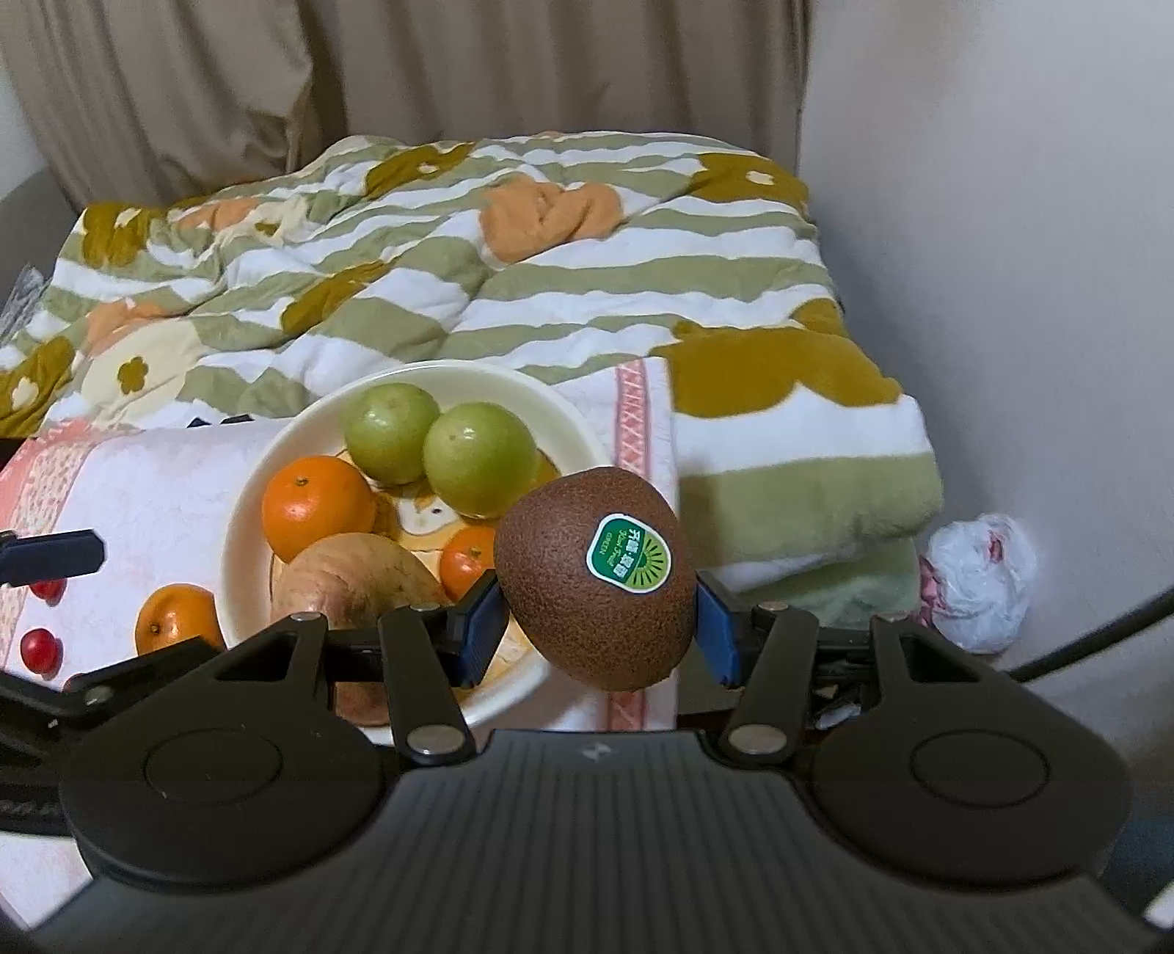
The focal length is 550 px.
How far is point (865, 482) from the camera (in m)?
0.39
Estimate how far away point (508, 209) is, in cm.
76.3
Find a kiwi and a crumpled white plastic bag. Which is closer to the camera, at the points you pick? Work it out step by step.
Kiwi: at (595, 580), depth ≈ 11.8 cm
Crumpled white plastic bag: at (980, 584), depth ≈ 48.6 cm
Compare the depths: 11.8 < 48.6
Closer: kiwi
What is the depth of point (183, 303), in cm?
77.3
